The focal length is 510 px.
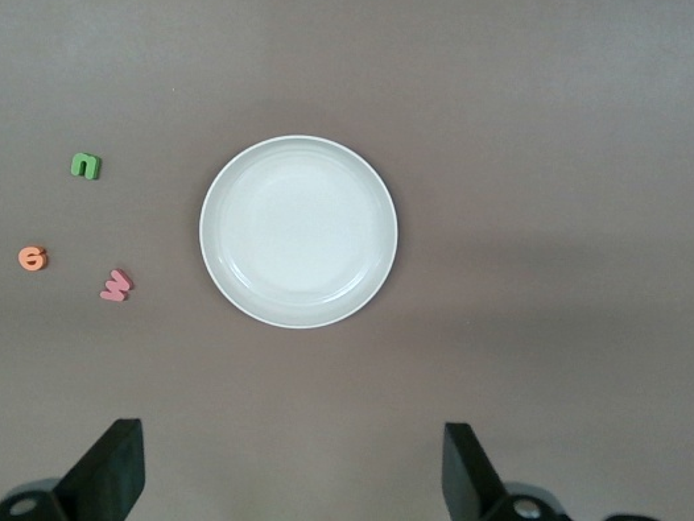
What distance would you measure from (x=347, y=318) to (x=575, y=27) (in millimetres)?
370

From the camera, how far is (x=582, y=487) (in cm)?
62.6

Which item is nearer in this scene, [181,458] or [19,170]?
[19,170]

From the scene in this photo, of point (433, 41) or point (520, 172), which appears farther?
point (520, 172)

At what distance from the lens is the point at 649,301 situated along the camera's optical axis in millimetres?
565

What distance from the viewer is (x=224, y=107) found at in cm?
49.9

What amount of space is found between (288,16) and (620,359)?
511 mm

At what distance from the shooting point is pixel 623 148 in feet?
1.712

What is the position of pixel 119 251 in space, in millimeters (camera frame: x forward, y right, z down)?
(535, -242, -10)

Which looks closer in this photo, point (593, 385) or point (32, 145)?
point (32, 145)

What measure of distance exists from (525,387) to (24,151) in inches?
23.46

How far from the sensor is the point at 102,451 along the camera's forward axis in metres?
0.127

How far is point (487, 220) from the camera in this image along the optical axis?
0.537 meters

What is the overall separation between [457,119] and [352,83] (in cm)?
11.0

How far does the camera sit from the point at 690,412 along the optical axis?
0.601m

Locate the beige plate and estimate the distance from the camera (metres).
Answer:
(297, 232), 0.531 metres

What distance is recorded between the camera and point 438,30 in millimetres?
487

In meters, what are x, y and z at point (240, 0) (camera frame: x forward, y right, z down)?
(0.474, -0.101, -0.247)
